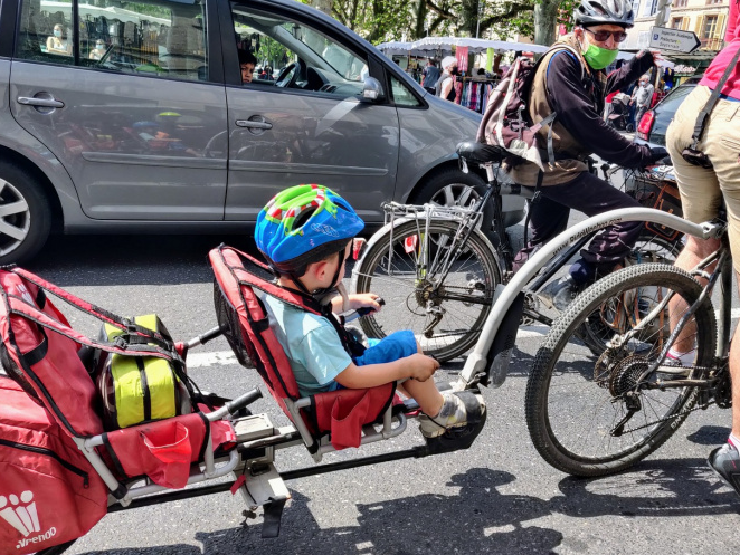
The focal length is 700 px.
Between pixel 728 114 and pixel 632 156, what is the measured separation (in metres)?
0.83

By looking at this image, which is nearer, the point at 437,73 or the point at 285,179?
the point at 285,179

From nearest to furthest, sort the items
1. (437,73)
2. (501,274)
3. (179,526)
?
(179,526) → (501,274) → (437,73)

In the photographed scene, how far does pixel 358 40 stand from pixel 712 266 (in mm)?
3113

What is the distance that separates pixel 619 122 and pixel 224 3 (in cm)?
265

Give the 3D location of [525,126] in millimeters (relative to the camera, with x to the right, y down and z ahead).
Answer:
(724, -701, 3237)

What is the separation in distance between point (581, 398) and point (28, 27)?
3805 mm

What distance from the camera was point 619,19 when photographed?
3116 millimetres

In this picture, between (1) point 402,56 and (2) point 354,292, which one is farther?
(1) point 402,56

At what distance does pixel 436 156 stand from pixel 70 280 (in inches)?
102

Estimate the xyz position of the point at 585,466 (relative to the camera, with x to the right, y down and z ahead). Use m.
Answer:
(0.80, 0.70, 2.60)

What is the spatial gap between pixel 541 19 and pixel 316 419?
78.3 feet

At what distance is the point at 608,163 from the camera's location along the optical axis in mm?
3473

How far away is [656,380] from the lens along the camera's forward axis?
256 cm

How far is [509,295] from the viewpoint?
2.40 metres

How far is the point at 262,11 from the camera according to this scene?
4.76 meters

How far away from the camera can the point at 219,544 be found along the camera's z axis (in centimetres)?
224

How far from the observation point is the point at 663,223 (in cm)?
254

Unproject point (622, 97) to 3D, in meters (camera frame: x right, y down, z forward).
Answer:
(2.00, -1.43, 5.50)

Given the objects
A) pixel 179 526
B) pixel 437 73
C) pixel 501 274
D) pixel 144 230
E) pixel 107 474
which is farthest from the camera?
pixel 437 73

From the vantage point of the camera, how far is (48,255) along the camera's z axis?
16.1 ft

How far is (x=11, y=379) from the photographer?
1.87 m

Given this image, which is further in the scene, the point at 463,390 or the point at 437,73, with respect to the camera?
the point at 437,73
